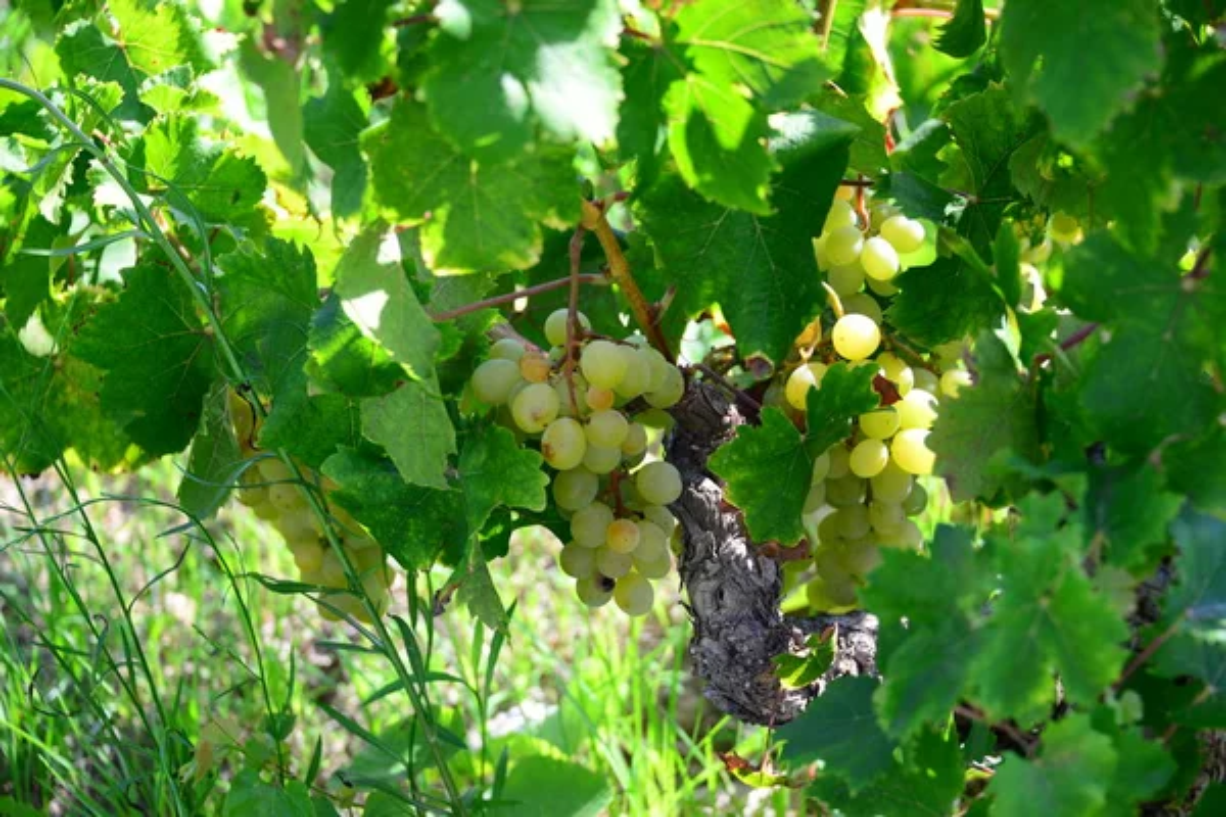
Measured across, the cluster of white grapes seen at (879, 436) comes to 9.3 cm.
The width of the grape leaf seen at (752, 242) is 11.2 cm.
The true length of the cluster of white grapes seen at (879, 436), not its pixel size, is 19.9 cm.
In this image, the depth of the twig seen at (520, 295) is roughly 104.5 cm.
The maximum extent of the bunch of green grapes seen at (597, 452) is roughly 14.6 cm.
